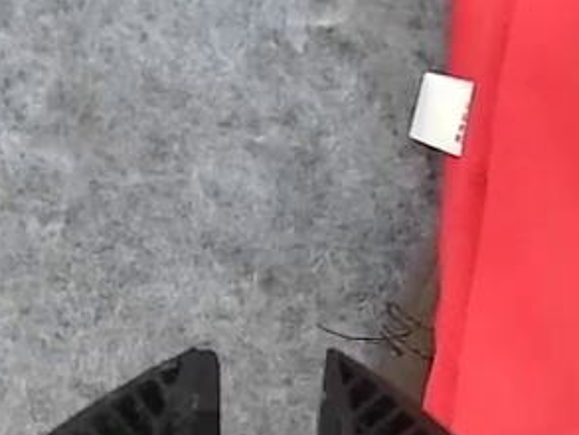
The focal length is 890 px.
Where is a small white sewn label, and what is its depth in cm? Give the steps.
Position in the image: (441, 119)
Edges: (434, 146), (450, 77)
Apparent span = √((450 − 434)² + (146 − 77)²) = 71 px
Real span ≈ 1.4 cm
Depth = focal length × real span ÷ apparent span = 890 × 1.4 ÷ 71 = 17.5 cm
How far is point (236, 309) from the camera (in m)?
0.22
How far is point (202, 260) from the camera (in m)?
0.21
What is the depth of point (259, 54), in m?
0.20
